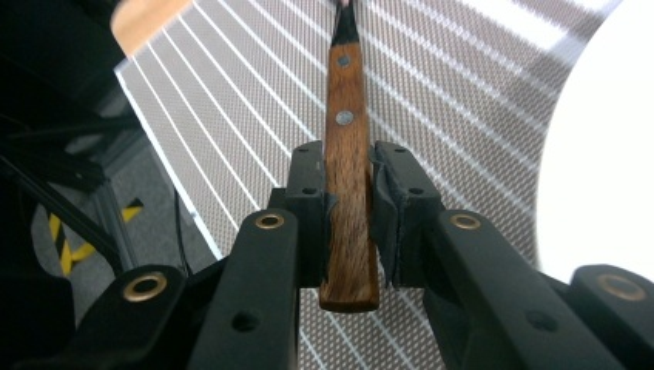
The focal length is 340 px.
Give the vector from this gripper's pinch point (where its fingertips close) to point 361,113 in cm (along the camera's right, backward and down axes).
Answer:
(0.2, -0.6, -3.2)

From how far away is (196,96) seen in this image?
0.582ft

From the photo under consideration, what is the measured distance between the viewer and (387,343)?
11.0 cm

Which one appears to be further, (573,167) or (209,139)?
(209,139)

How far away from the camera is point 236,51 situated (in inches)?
7.05

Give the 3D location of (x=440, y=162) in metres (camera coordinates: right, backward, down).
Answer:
(0.043, -0.124, -0.008)

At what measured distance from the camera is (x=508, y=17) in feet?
0.442

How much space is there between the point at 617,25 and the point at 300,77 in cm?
11.5

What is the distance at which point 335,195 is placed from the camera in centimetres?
10.0

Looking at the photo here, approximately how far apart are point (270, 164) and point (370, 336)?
81mm

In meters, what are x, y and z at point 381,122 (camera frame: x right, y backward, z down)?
(0.023, -0.138, -0.025)

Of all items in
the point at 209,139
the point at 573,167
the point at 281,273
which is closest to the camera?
the point at 281,273

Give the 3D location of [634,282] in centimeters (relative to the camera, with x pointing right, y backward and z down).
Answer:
(5.7, -6.1, 1.8)

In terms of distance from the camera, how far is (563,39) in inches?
4.90

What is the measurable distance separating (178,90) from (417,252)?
16.1 centimetres

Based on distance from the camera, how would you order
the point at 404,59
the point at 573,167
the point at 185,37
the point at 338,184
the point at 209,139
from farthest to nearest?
the point at 185,37
the point at 209,139
the point at 404,59
the point at 338,184
the point at 573,167

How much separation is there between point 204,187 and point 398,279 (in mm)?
105

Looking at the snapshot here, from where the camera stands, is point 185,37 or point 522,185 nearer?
point 522,185

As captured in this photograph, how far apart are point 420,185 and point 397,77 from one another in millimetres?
73

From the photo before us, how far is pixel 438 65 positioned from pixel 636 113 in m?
0.071

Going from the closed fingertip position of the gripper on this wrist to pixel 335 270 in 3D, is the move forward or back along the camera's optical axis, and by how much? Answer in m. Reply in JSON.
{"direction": "back", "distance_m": 0.023}

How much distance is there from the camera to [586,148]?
8.1cm

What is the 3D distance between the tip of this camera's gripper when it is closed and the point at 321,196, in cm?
3.2

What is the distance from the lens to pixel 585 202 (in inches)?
3.10

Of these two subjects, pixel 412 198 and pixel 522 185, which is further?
pixel 522 185

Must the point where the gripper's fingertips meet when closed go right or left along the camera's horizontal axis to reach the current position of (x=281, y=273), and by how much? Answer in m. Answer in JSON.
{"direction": "left", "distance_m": 0.019}

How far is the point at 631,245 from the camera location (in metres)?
0.073
